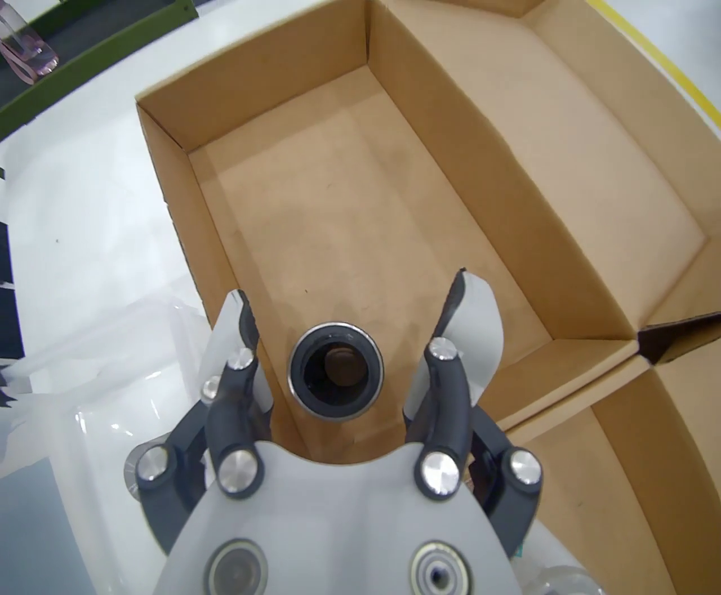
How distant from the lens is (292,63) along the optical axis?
22.7 centimetres

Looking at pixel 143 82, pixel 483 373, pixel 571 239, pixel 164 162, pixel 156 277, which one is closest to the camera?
pixel 483 373

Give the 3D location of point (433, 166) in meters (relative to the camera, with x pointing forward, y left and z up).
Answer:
(0.229, -0.074, 0.107)

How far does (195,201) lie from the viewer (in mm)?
222

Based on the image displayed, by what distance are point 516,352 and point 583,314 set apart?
0.053m

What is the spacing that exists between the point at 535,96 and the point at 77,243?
43.6cm

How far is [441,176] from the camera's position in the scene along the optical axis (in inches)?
8.90

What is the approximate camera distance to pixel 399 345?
0.669ft

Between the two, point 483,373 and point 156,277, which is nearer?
point 483,373

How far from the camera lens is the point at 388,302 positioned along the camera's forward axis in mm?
211

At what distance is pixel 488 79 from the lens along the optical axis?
0.180 meters

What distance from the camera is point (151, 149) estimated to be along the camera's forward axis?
191mm

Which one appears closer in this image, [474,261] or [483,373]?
[483,373]

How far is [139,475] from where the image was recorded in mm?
67

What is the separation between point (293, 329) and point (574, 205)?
207 millimetres

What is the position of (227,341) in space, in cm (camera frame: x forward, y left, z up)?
(9.7, 4.4, -1.9)

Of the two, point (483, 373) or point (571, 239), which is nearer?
point (483, 373)

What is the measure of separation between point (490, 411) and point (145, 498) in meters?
0.154

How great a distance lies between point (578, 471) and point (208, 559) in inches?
9.52

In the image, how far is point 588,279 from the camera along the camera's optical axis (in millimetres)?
143

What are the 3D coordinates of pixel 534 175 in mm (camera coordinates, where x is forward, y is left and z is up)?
(151, -110, 67)

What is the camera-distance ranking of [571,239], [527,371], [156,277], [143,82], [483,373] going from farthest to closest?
[143,82], [156,277], [527,371], [571,239], [483,373]
